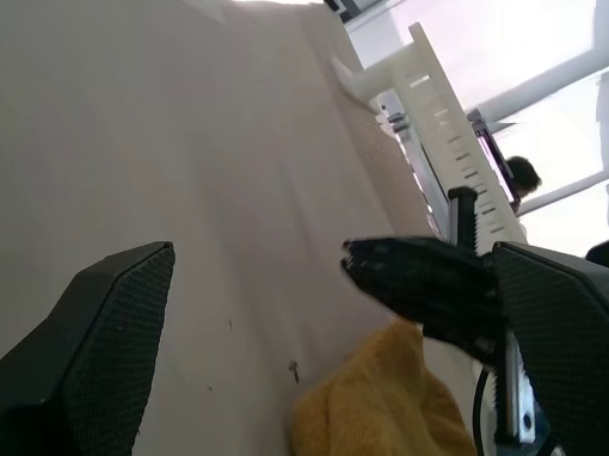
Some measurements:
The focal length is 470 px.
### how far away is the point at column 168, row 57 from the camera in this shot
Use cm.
20.7 cm

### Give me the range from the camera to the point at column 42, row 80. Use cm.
13.5 cm

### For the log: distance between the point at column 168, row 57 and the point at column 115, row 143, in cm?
7.4 cm

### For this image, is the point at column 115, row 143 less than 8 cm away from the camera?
no

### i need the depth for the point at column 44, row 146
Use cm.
12.6 cm

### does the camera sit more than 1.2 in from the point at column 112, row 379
yes

